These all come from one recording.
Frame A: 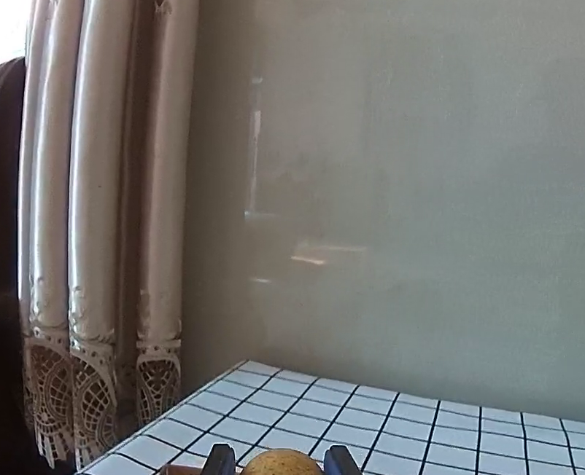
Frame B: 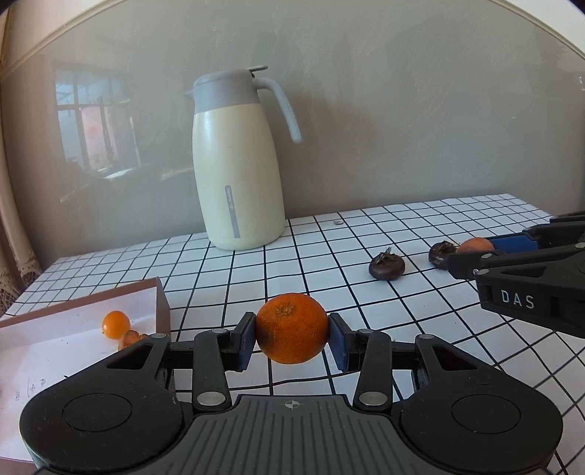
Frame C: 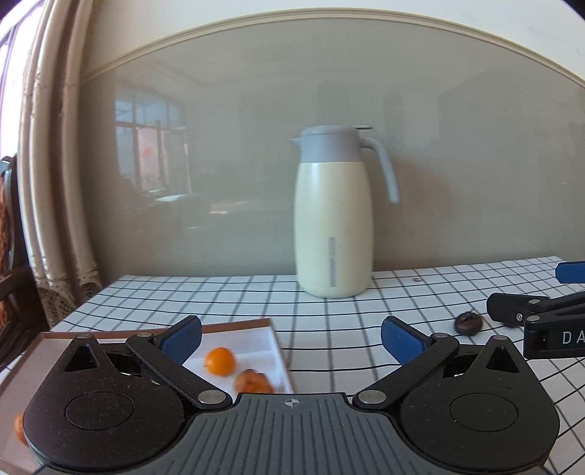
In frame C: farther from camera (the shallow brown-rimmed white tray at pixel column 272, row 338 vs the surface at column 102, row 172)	the surface at column 102, row 172
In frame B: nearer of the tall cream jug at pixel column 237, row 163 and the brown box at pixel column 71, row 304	the brown box
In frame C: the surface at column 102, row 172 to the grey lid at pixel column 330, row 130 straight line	21.8 inches
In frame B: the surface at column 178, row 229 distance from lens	21.1 inches
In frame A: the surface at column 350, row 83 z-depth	24.7 inches
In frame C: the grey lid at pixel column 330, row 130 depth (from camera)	14.8 inches
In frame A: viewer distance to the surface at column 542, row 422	20.5 inches
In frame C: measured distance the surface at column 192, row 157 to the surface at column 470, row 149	23.4 inches
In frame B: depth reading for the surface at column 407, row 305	10.4 inches
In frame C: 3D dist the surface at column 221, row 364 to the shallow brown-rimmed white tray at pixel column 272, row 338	2.4 inches
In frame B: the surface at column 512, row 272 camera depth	3.7 inches
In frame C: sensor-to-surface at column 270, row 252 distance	22.3 inches
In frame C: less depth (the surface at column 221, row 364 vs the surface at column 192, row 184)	the surface at column 221, row 364
